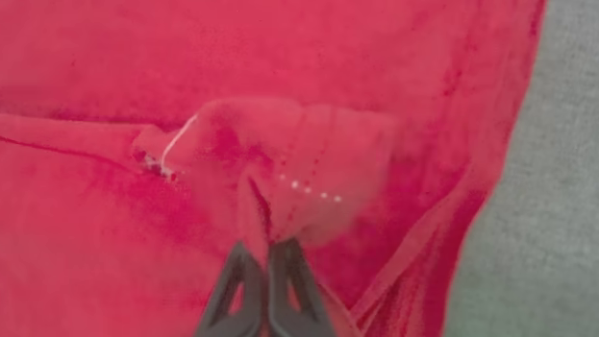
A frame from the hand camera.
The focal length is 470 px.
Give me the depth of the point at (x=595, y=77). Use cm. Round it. approx. 18 centimetres
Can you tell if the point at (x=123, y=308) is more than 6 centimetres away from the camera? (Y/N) Y
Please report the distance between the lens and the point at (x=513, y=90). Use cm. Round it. approx. 17 centimetres
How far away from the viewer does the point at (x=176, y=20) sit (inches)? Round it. approx. 8 inches
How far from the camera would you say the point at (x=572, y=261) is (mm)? approx. 159 millimetres
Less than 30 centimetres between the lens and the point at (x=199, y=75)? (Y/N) Y
